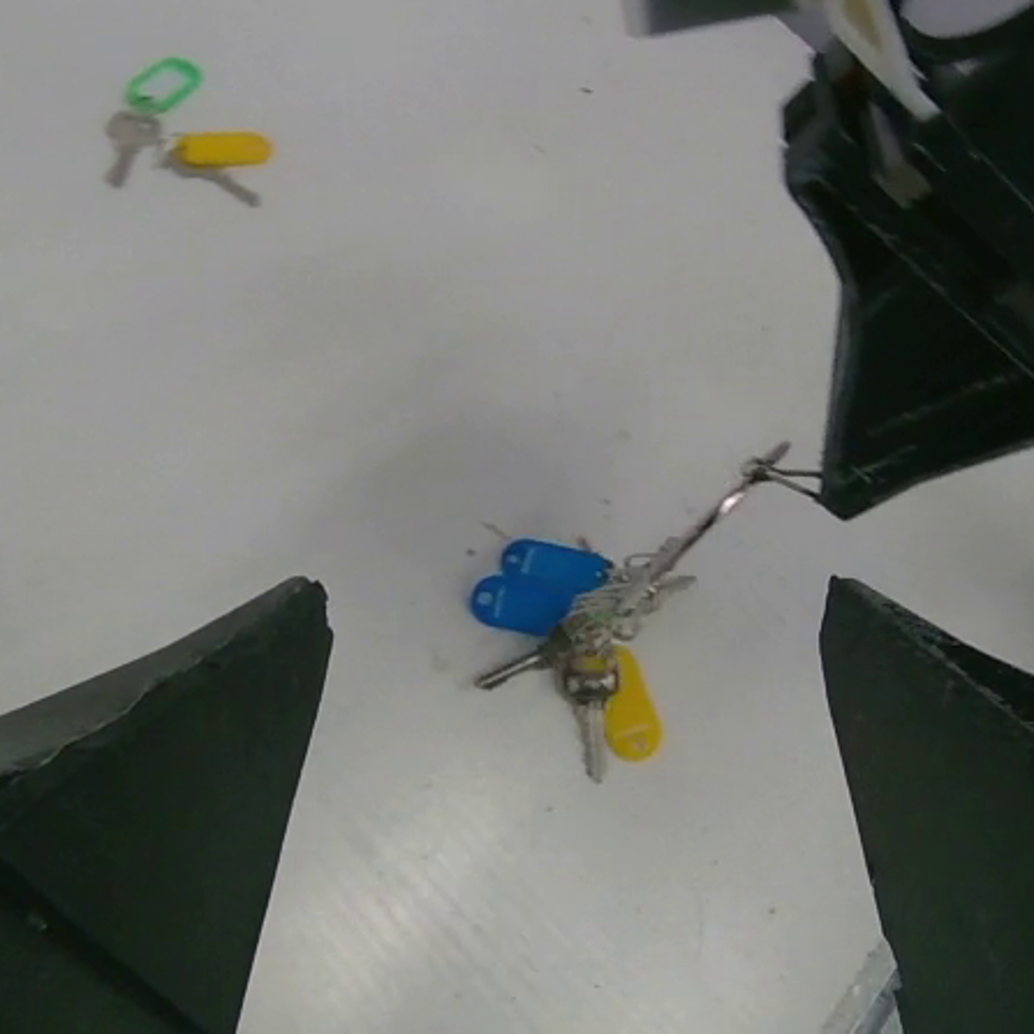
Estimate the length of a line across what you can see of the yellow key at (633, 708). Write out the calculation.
True size ~ 4.4 cm
Edges: (633, 653), (633, 759)
Apparent size = 759 - 653 = 106 px
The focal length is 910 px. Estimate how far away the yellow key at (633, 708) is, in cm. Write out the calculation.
Depth = focal length * true size / apparent size = 910 * 4.4 / 106 = 37.8 cm
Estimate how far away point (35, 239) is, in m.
0.41
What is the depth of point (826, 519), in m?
0.47
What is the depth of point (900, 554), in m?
0.47
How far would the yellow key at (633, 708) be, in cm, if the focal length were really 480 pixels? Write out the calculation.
Depth = focal length * true size / apparent size = 480 * 4.4 / 106 = 19.9 cm
